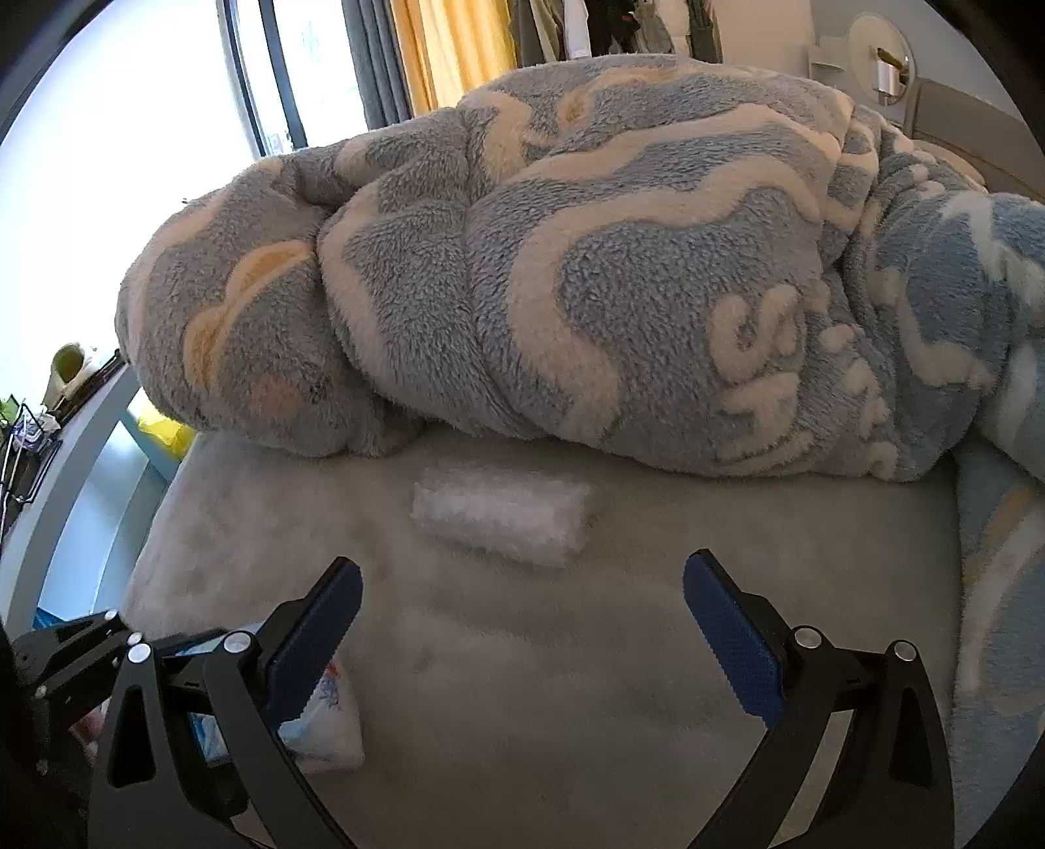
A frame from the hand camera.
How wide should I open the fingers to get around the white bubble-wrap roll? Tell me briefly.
About 31 mm, judging by the image.
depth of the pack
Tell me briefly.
Estimated at 94 mm.
